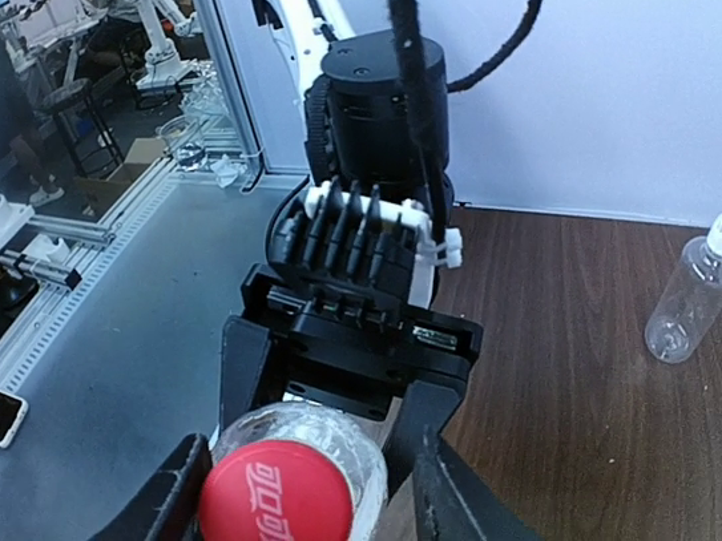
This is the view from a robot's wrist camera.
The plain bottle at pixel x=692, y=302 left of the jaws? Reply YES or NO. NO
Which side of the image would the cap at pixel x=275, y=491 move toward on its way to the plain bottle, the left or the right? right
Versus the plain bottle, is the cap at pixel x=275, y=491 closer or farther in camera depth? closer
